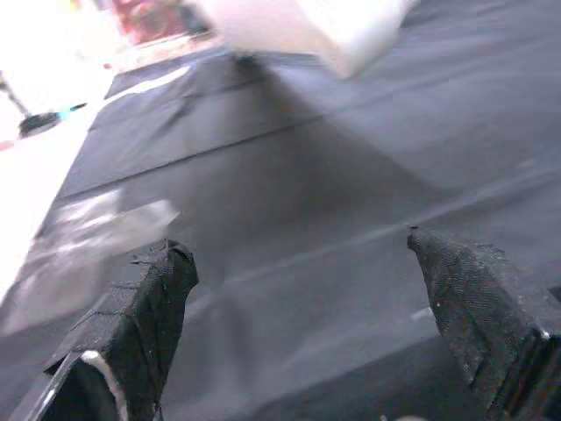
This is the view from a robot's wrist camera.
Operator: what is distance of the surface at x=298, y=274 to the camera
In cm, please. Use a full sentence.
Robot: Seen from the camera, the surface at x=298, y=274 lies at a depth of 24.4 centimetres.
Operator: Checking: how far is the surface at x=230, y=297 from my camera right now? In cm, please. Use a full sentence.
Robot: Along the camera's viewing axis, the surface at x=230, y=297 is 24.0 centimetres out.
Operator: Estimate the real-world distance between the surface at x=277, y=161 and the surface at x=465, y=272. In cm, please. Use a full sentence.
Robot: The vector from the surface at x=277, y=161 to the surface at x=465, y=272 has a length of 30.2 centimetres.
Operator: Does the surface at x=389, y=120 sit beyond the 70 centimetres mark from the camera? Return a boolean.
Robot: false
